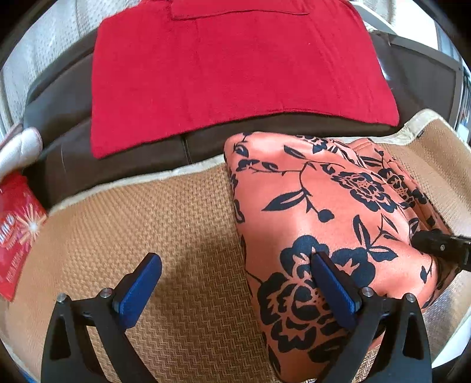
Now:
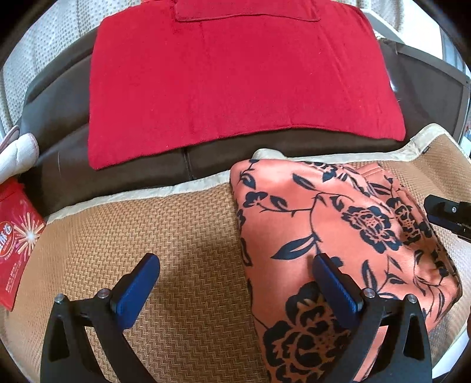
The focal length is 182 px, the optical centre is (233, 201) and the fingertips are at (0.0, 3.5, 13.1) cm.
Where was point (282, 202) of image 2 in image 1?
[273, 166]
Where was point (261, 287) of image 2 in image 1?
[254, 241]
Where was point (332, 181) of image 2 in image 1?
[322, 153]
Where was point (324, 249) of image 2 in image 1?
[314, 202]
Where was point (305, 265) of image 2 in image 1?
[296, 215]
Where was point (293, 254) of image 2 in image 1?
[284, 206]
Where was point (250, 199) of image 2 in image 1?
[243, 164]
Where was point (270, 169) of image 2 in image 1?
[262, 141]
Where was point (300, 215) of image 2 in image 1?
[290, 175]
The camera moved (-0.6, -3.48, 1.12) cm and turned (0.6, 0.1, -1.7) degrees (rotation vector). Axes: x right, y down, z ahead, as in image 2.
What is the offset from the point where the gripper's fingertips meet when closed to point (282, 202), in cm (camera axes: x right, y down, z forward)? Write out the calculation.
Match in image 1: (273, 166)
Lens distortion: small
Without the rotation = (273, 166) rotated by (-0.6, -0.1, 1.7) degrees = (274, 169)
Disparity in y = 169 - 202 = -33 px
Pixels from centre = 169 - 201 = -32 px
Depth = (focal length * move down - pixels from centre * move ahead) / disparity = (182 * (-3.48) - (-32) * 1.12) / (-33) = (-633.36 - (-35.84)) / (-33) = -597.52 / (-33) = 18.1 cm
Right of the camera = (x - centre x) * depth / focal length = (282 - 233) * 18.1 / 182 = 4.9 cm
Down from the camera = (y - centre y) * depth / focal length = (202 - 201) * 18.1 / 182 = 0.1 cm
From the fingertips = (right, down, depth) - fingertips = (4.9, 0.1, 18.1) - (0.0, 3.5, 13.1) = (4.9, -3.4, 5.0) cm
Between the fingers? no
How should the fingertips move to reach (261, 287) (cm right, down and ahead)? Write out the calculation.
Match in image 1: (254, 241)
Lens distortion: too large to triangulate
Depth: about 13.0 cm
Right of the camera: about 2.2 cm
Down from the camera: about 6.8 cm
From the fingertips = (right, down, depth) - fingertips = (2.2, 6.8, 13.0) - (0.0, 3.5, 13.1) = (2.2, 3.3, -0.1) cm
Between the fingers? no
